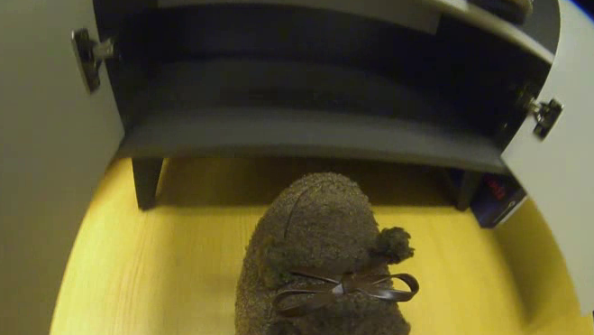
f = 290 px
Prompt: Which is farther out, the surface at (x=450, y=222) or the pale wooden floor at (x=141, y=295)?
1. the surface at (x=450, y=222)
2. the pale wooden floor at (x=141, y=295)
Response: 1

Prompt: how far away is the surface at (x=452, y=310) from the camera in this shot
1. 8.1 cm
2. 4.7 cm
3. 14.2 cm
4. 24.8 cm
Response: 4

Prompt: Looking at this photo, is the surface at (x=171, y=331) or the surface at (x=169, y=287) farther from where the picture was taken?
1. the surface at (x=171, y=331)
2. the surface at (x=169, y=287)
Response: 2

